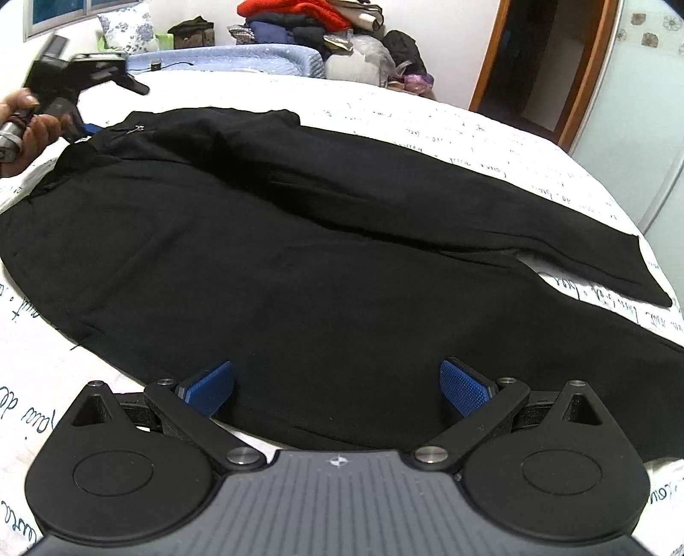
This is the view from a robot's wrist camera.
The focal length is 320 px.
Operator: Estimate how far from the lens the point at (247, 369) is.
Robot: 16.0cm
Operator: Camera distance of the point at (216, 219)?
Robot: 23.7cm
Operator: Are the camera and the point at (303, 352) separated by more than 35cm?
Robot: no
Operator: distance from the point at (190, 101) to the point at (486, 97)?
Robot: 264.6cm
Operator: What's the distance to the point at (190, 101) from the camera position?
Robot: 42.7cm
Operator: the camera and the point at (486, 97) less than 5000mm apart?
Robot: yes
